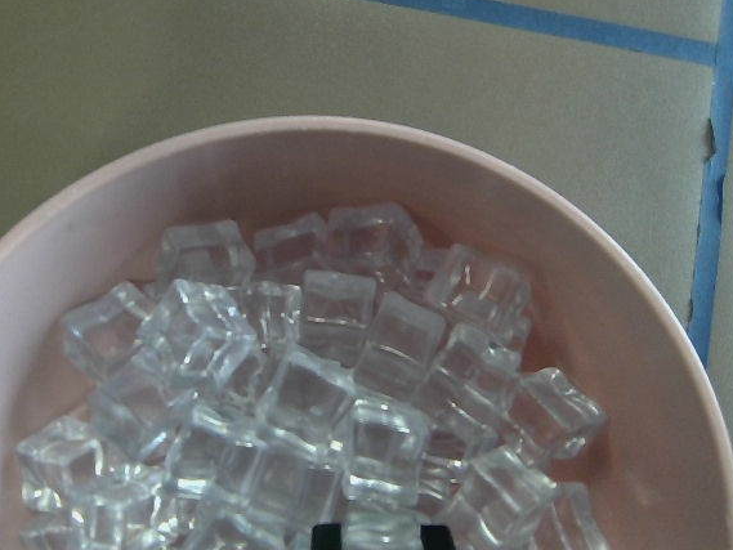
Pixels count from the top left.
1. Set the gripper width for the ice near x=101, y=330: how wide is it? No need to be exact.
1in
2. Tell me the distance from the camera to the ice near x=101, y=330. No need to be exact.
7in
